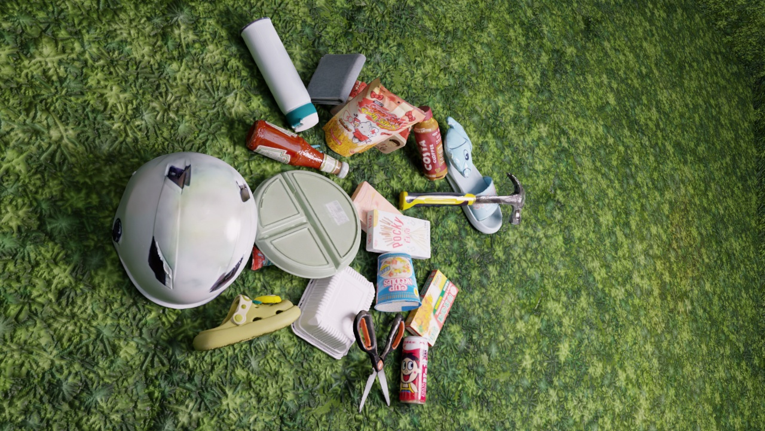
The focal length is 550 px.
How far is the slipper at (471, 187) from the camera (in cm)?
136.2
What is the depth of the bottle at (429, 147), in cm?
125.7
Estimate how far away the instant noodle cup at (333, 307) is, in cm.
106.0
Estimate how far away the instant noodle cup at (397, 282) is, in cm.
114.0
